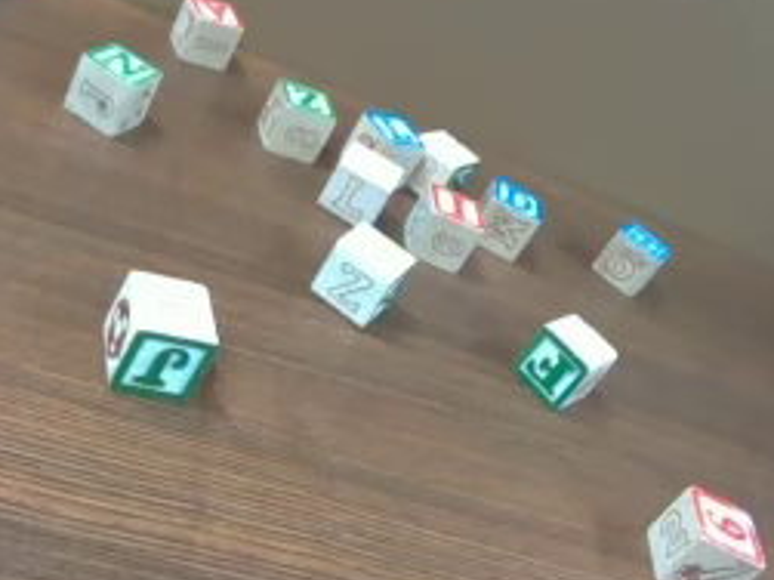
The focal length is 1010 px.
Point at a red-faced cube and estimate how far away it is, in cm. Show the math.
Location: (442, 223)
Endpoints: (411, 211), (477, 245)
Size in pixels = √((477 − 411)² + (245 − 211)²) = 74 px
Real size ≈ 3.7 cm
Distance from the camera = focal length × real size ÷ size in pixels = 1010 × 3.7 ÷ 74 = 50.5 cm
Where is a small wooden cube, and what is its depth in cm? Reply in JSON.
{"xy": [710, 559], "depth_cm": 38.4}
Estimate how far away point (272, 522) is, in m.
0.32
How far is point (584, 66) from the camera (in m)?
0.65
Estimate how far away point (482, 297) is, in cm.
51.1
